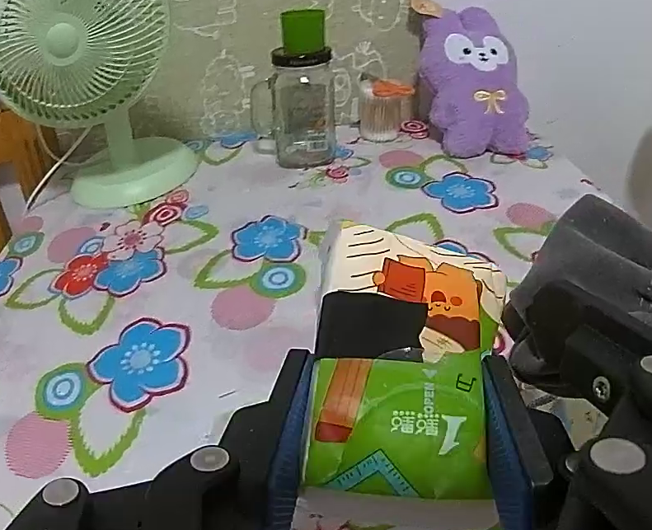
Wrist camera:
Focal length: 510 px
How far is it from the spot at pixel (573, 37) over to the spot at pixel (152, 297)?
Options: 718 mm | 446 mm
718 mm

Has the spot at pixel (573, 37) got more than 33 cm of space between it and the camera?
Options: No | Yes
Yes

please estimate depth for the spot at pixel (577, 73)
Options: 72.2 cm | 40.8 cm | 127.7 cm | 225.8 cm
72.2 cm

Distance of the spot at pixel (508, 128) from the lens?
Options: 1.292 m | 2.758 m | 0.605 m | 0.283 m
0.605 m

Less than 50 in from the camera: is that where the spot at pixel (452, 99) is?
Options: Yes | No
Yes

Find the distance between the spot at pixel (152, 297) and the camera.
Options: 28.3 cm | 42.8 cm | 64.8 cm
42.8 cm

